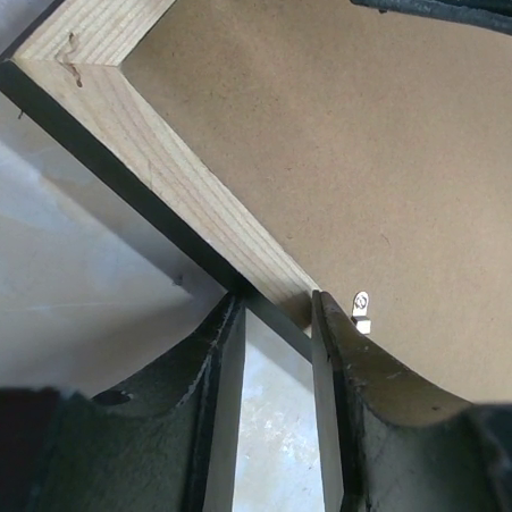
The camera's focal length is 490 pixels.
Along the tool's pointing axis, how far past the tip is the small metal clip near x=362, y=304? Estimated 0.021 metres.
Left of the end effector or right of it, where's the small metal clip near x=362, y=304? For the small metal clip near x=362, y=304, it's right.
